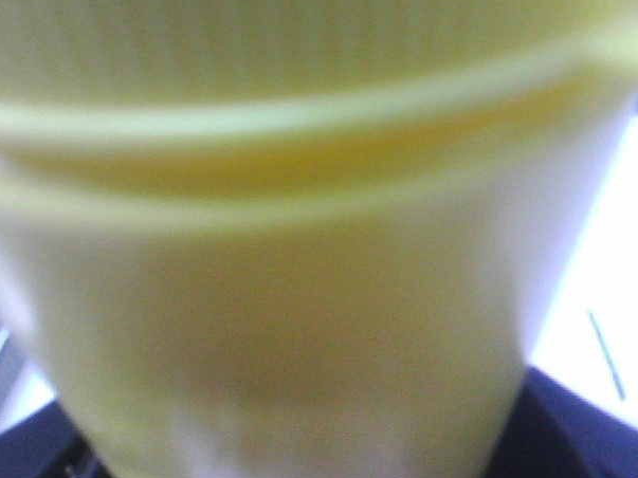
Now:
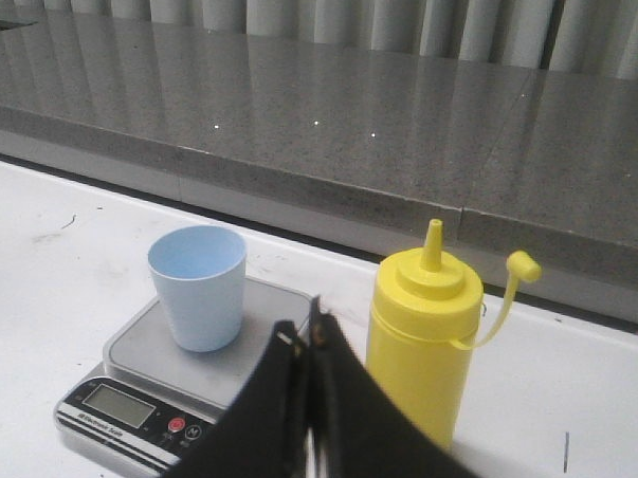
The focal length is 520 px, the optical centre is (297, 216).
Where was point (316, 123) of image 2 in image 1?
out of view
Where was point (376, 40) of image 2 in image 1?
out of view
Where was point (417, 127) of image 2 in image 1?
out of view
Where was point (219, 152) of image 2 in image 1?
out of view
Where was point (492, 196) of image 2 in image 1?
out of view
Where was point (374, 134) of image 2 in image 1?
out of view
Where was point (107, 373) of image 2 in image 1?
out of view
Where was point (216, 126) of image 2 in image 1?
out of view
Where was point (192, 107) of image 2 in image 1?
out of view
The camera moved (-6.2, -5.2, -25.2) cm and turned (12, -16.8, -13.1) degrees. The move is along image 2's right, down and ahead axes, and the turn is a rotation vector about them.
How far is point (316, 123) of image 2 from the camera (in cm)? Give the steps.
Match in image 1: out of view, so can't triangulate
Estimated depth ≈ 73.5 cm
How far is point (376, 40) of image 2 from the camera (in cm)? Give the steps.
Match in image 1: out of view, so can't triangulate
Estimated depth ≈ 114.0 cm
